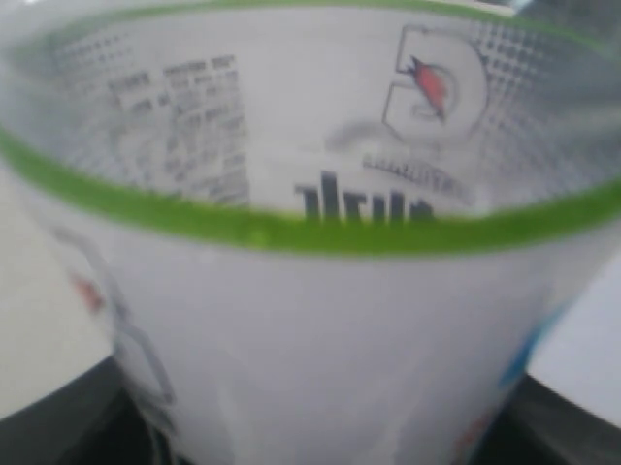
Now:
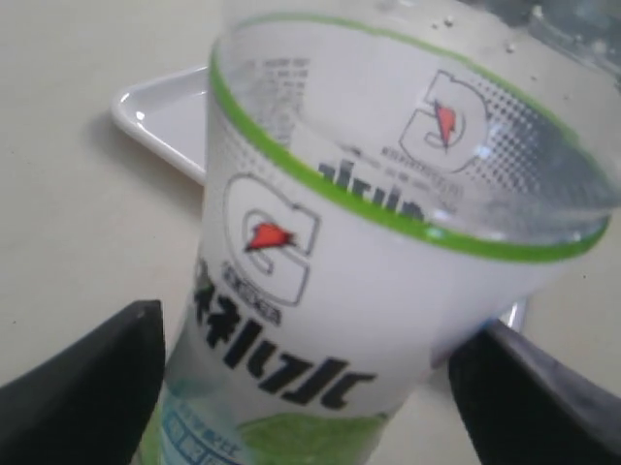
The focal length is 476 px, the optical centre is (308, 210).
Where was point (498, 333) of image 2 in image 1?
on the gripper
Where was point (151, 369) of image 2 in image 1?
on the gripper
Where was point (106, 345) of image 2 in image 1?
on the gripper
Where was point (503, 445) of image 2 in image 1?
on the gripper
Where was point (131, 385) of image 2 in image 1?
on the gripper
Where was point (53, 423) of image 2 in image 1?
on the gripper
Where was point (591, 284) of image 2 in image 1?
out of view
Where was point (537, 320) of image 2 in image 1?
out of view
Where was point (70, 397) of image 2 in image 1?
on the gripper
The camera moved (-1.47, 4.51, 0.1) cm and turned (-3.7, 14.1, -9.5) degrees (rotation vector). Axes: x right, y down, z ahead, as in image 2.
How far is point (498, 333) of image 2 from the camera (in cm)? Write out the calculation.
Same point in image 1: it moves with the camera, so can't triangulate
Estimated depth ≈ 10.0 cm
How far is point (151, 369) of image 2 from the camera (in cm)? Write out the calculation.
Same point in image 1: it moves with the camera, so can't triangulate
Estimated depth ≈ 10.9 cm
